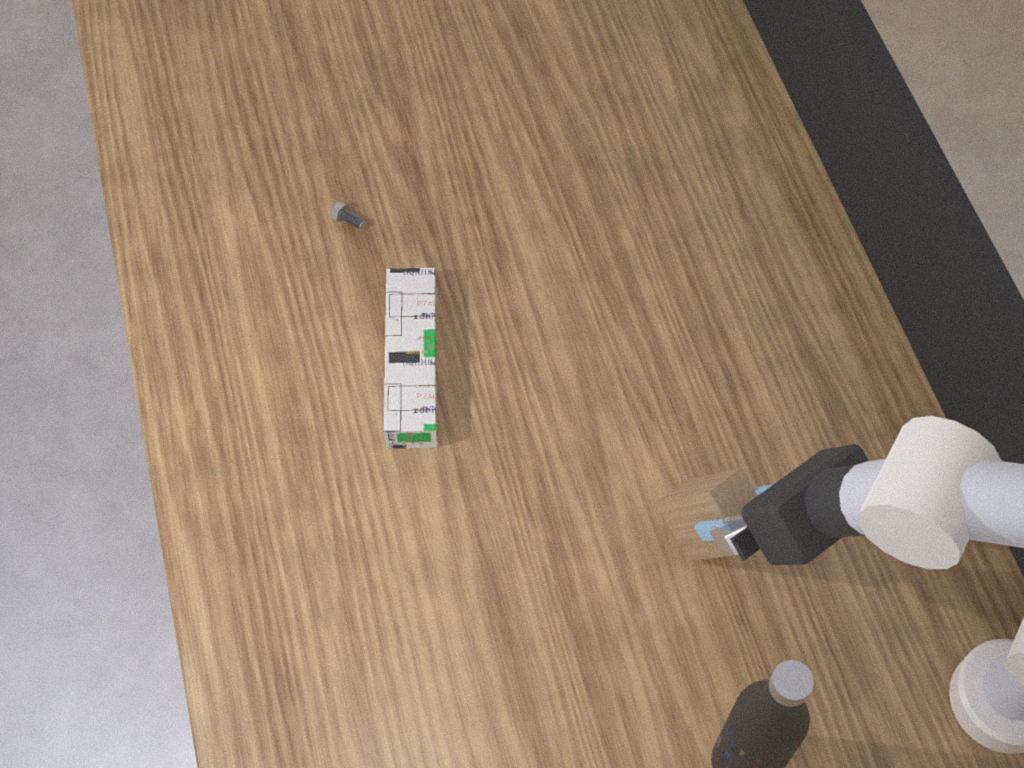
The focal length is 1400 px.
Of the surface at [618, 298] and the block at [704, 507], the shallower in depth is the block at [704, 507].
A straight line from the bolt at [347, 216] to the bottle at [767, 721] would be 2.3 ft long.
The box at [410, 359] has a depth from the camera of 4.5 ft.
The surface at [428, 403] and the bottle at [767, 721] differ in depth, and the closer of them is the bottle at [767, 721].
The bolt at [347, 216] appears at a camera distance of 4.9 ft.
Seen from the camera, the surface at [726, 497] lies at a depth of 4.0 ft.
